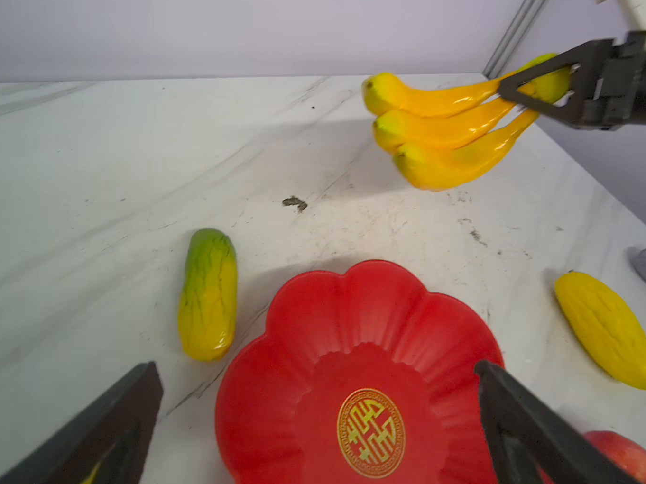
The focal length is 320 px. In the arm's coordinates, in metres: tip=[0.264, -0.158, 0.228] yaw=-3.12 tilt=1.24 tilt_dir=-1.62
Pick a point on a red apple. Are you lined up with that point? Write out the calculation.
Red apple: pixel (621, 450)
Spot straight below the gripper: (266, 469)
Gap right in the image ≈ 0.280 m
Gap up in the image ≈ 0.012 m
Image right, in the arm's axes = (cos(yaw), sin(yaw)) = (cos(-3.12), sin(-3.12)) = (-1.000, -0.022)
Image up, in the arm's axes = (-sin(yaw), cos(yaw)) = (0.022, -1.000)
Move = gap right × image right + gap up × image up = 0.280 × (-1.000, -0.022) + 0.012 × (0.022, -1.000) = (-0.280, -0.018) m
New position = tip + move = (0.264, -0.158) + (-0.280, -0.018) = (-0.016, -0.176) m
Length of the move = √((-0.280)² + (-0.018)²) = 0.281 m
Lined up (within 0.02 m)? 0.281 ≥ 0.02, so no
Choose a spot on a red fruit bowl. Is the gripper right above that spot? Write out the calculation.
Red fruit bowl: pixel (346, 406)
Spot straight below the gripper: (266, 469)
Gap right in the image ≈ 0.066 m
Gap up in the image ≈ 0.044 m
Image right, in the arm's axes = (cos(yaw), sin(yaw)) = (cos(-3.12), sin(-3.12)) = (-1.000, -0.022)
Image up, in the arm's axes = (-sin(yaw), cos(yaw)) = (0.022, -1.000)
Move = gap right × image right + gap up × image up = 0.066 × (-1.000, -0.022) + 0.044 × (0.022, -1.000) = (-0.065, -0.045) m
New position = tip + move = (0.264, -0.158) + (-0.065, -0.045) = (0.199, -0.203) m
Length of the move = √((-0.065)² + (-0.045)²) = 0.079 m
Lined up (within 0.02 m)? 0.079 ≥ 0.02, so no
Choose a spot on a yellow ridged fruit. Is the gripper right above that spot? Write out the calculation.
Yellow ridged fruit: pixel (599, 314)
Spot straight below the gripper: (266, 469)
Gap right in the image ≈ 0.346 m
Gap up in the image ≈ 0.127 m
Image right, in the arm's axes = (cos(yaw), sin(yaw)) = (cos(-3.12), sin(-3.12)) = (-1.000, -0.022)
Image up, in the arm's axes = (-sin(yaw), cos(yaw)) = (0.022, -1.000)
Move = gap right × image right + gap up × image up = 0.346 × (-1.000, -0.022) + 0.127 × (0.022, -1.000) = (-0.343, -0.135) m
New position = tip + move = (0.264, -0.158) + (-0.343, -0.135) = (-0.079, -0.293) m
Length of the move = √((-0.343)² + (-0.135)²) = 0.369 m
Lined up (within 0.02 m)? 0.369 ≥ 0.02, so no
